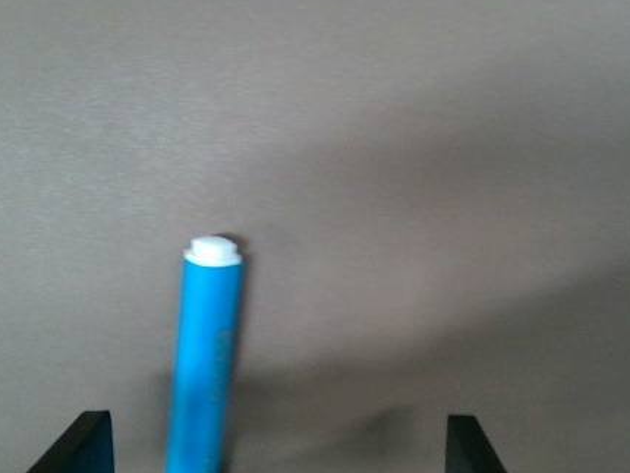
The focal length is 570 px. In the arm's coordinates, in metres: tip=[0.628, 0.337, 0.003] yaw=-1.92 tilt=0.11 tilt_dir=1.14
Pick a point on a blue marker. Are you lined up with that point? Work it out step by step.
Blue marker: pixel (204, 403)
Going straight down, the gripper lands at: (291, 411)
Gap right in the picture: about -0.025 m
Gap up in the picture: about 0.006 m
Picture right, in the arm's axes = (cos(yaw), sin(yaw)) = (cos(-1.92), sin(-1.92)) = (-0.342, -0.940)
Picture up, in the arm's axes = (-sin(yaw), cos(yaw)) = (0.940, -0.342)
Move = gap right * picture right + gap up * picture up = -0.025 * (-0.342, -0.940) + 0.006 * (0.940, -0.342) = (0.014, 0.021) m
Goal = tip + move = (0.628, 0.337) + (0.014, 0.021) = (0.642, 0.358) m
Length of the move = sqrt(0.014^2 + 0.021^2) = 0.025 m
Lined up (within 0.02 m)? 0.025 >= 0.02, so no
